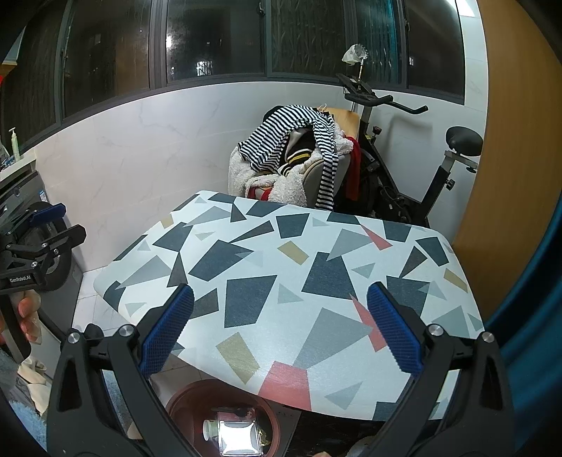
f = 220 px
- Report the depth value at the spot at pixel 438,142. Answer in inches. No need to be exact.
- 37 in
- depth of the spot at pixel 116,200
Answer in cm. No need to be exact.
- 103 cm
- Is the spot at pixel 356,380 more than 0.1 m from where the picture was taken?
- yep
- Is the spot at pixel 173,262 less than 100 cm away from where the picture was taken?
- yep
